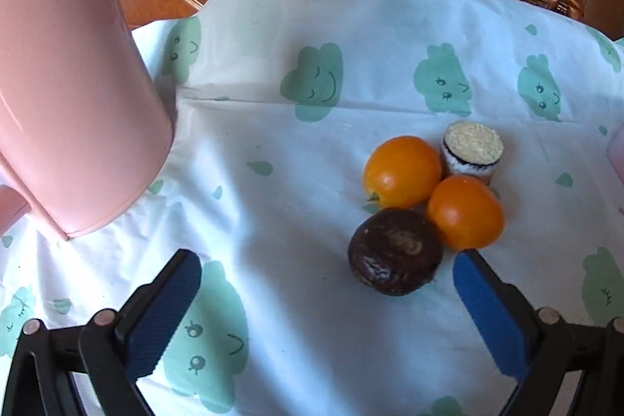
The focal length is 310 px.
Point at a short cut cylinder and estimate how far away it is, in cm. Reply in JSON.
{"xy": [473, 149], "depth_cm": 14.1}
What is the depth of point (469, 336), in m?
0.10
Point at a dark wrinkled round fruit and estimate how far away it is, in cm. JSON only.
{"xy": [395, 258], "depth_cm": 11.1}
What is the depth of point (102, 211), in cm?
14.6
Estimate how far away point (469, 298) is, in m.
0.09
